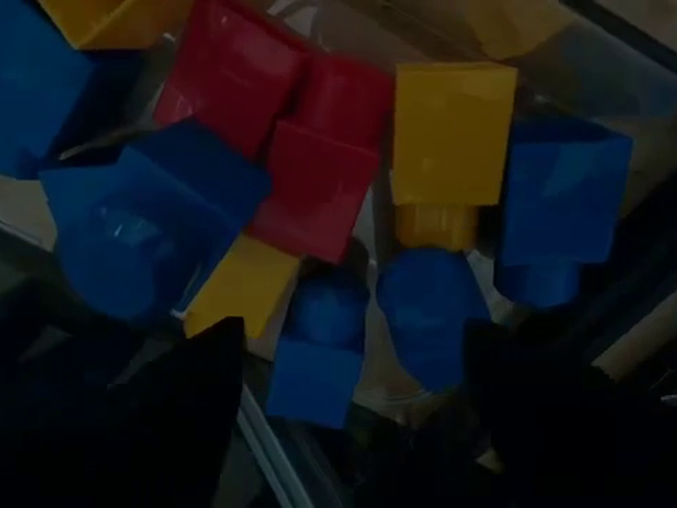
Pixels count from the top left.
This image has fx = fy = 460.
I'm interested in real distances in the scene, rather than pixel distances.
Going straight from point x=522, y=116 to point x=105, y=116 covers 14.3 centimeters.
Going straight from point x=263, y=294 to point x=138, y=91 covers 8.6 centimeters.
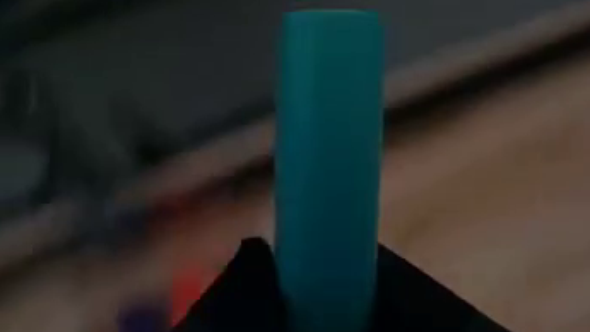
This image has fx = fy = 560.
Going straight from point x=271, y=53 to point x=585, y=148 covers 113.4 centimeters.
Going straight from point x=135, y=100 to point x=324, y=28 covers 140.6 centimeters.
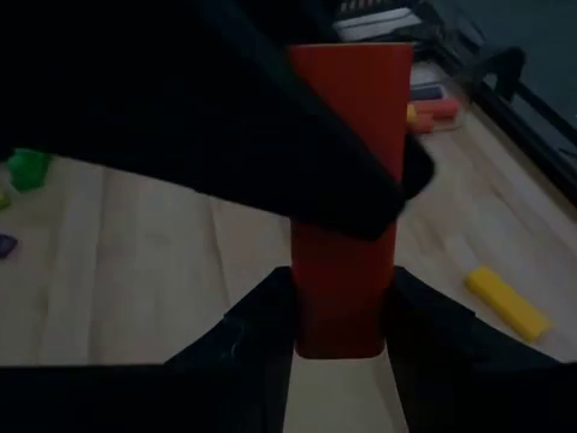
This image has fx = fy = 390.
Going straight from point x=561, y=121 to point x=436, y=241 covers 177.6 centimeters.
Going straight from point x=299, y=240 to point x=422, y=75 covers 59.7 centimeters.
